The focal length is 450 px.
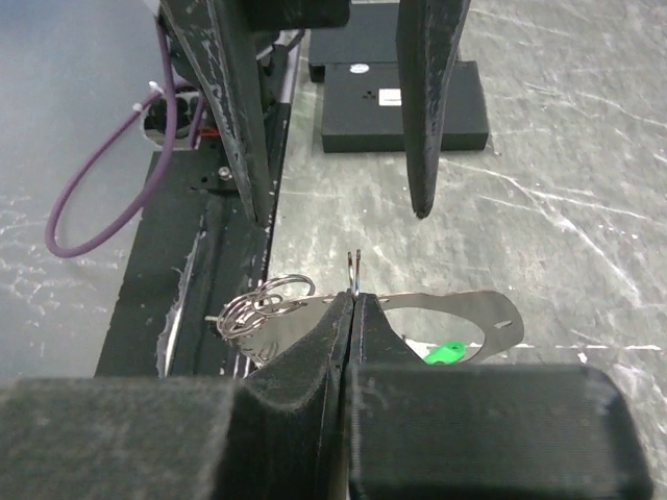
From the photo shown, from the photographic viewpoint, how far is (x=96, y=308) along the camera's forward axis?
38.7 centimetres

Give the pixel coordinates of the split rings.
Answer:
(264, 297)

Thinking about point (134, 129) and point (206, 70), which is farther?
point (134, 129)

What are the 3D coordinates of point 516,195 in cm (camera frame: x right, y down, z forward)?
(17.0, -5.1, 40.6)

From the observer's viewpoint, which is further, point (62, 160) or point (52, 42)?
point (52, 42)

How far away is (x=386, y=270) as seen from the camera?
0.383m

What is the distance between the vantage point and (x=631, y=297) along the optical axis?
0.351m

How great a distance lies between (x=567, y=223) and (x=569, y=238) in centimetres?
1.5

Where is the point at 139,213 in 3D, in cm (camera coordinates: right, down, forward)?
(-17.5, -3.4, 42.8)

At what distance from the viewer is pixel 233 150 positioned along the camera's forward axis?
0.441 ft

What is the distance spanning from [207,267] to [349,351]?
0.319 metres

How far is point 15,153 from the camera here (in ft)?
1.562

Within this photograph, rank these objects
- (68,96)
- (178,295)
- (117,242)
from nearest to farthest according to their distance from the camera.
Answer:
(178,295)
(117,242)
(68,96)

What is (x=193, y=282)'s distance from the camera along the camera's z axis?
1.284 feet

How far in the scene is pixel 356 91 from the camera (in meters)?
0.450

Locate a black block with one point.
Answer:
(394, 105)

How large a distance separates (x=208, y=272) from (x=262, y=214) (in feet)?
0.868

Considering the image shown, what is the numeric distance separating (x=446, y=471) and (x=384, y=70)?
1.567 ft

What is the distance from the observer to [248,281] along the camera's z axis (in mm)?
389
